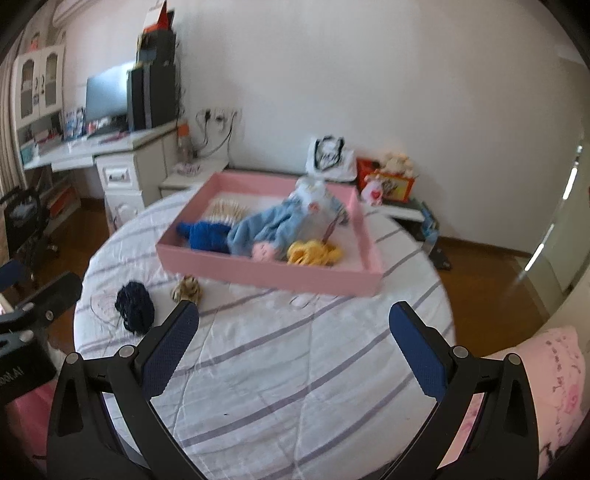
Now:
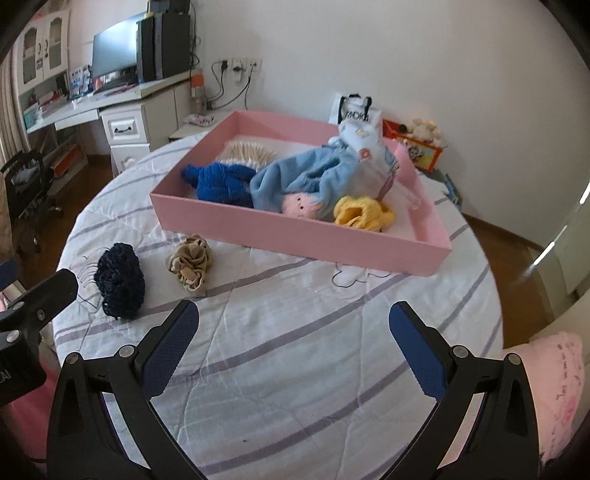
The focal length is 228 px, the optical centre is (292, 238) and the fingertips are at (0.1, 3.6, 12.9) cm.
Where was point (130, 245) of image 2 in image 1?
[141, 282]
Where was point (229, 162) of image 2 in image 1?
[212, 219]
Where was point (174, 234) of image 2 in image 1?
[173, 274]
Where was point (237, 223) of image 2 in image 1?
[219, 266]
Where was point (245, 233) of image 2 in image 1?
[225, 272]
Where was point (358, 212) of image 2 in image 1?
[301, 253]
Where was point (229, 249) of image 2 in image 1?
[214, 284]
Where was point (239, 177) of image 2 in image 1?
[219, 232]
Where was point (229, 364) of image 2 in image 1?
[214, 361]
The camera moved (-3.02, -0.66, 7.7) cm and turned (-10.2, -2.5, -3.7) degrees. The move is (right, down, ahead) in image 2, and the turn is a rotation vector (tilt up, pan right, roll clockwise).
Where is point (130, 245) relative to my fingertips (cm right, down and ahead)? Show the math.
In image 1: (141, 282)
Lens distortion: too large to triangulate
Depth ≈ 17.0 cm
Right of the camera ≈ -14.9 cm
Down from the camera ≈ 0.6 cm
From the fingertips = (right, down, depth) - fingertips = (-14.9, 0.6, 17.0) - (0.1, 3.6, 12.9) = (-15.0, -3.0, 4.1) cm
Between the fingers? no
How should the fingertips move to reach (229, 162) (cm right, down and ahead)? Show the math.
In image 1: (212, 219)
Lens distortion: too large to triangulate
Depth ≈ 24.8 cm
Right of the camera ≈ -7.4 cm
Down from the camera ≈ -8.8 cm
From the fingertips = (right, down, depth) - fingertips = (-7.4, -8.8, 24.8) - (0.1, 3.6, 12.9) = (-7.5, -12.4, 11.9) cm
Between the fingers? no
